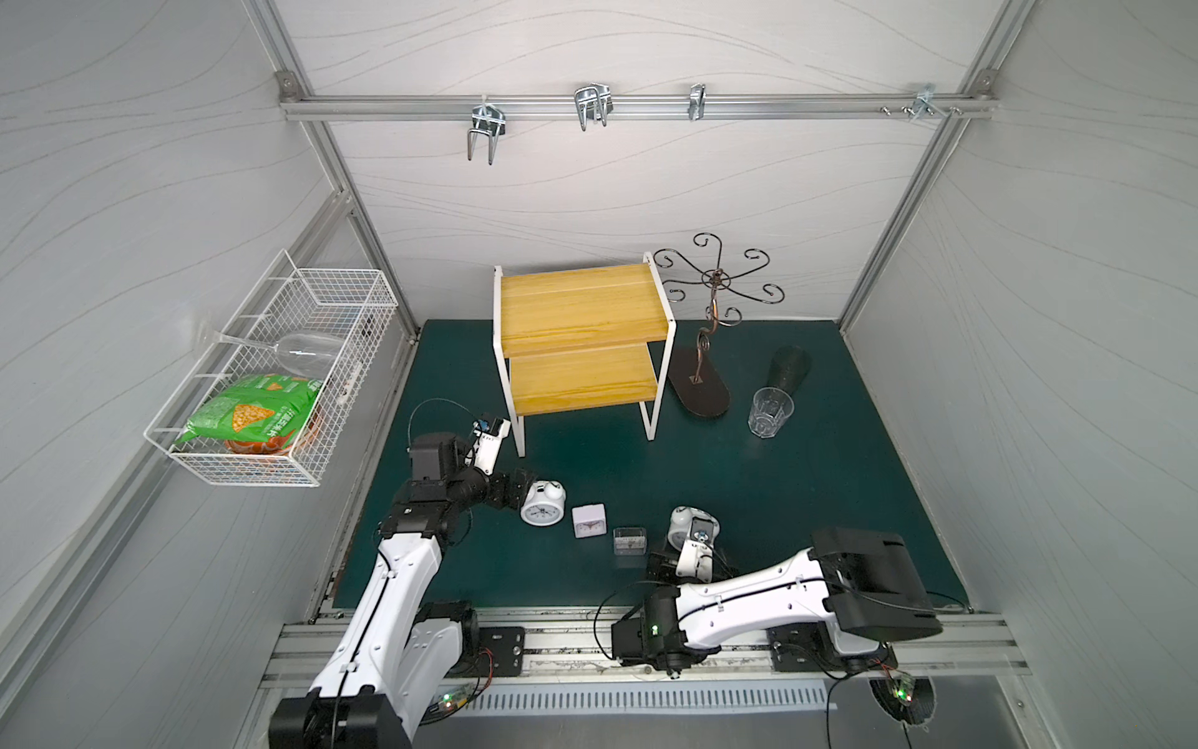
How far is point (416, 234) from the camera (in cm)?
104.8
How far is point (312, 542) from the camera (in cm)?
84.3
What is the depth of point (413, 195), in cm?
97.5
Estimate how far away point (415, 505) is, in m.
0.596
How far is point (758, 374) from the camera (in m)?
1.057
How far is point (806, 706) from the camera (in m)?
0.708
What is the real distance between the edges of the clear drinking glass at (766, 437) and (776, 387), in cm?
11.3
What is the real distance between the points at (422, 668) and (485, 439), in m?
0.304
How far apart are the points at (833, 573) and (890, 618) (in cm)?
6.3
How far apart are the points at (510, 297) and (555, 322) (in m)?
0.109
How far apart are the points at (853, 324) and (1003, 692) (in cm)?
82.3
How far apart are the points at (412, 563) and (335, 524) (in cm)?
53.9
